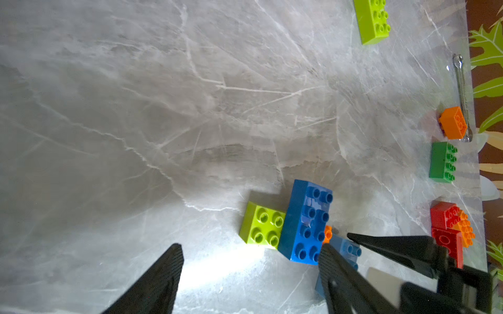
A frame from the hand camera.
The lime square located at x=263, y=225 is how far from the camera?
157 mm
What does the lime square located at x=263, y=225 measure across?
37 mm
